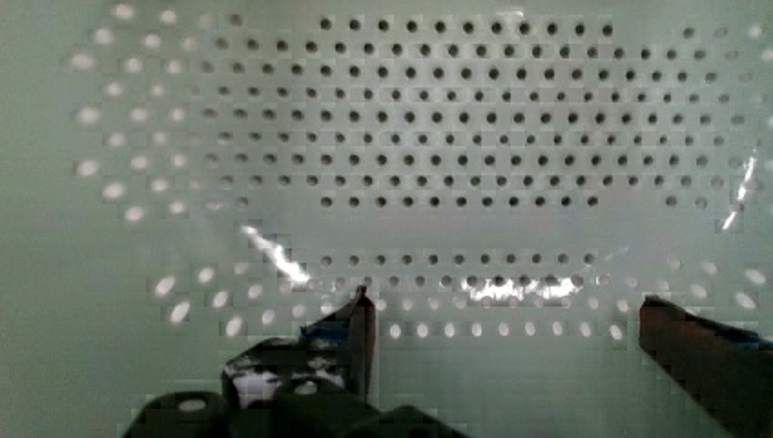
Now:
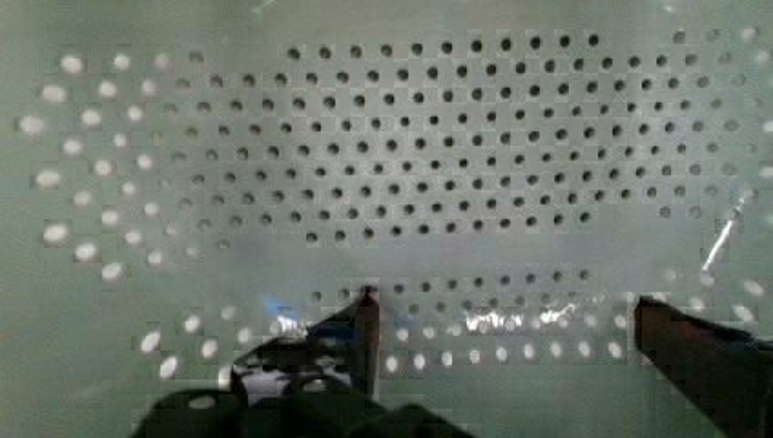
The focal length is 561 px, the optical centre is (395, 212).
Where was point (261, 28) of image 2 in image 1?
out of view
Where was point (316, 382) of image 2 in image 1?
on the gripper
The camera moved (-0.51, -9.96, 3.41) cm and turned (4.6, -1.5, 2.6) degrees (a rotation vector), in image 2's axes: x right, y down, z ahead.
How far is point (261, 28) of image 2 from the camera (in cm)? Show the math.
Match in image 1: out of view, so can't triangulate
Depth ≈ 16.5 cm
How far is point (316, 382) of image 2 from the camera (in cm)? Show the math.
Match in image 1: it moves with the camera, so can't triangulate
Depth ≈ 10.4 cm
